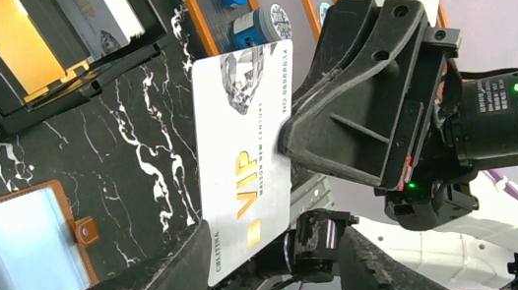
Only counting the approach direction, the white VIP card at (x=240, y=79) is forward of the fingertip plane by 3.4 cm.
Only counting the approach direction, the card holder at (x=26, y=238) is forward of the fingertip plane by 9.5 cm.
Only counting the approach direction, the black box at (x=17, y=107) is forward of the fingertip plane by 16.2 cm.
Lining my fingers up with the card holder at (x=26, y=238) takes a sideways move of 19.5 cm left.
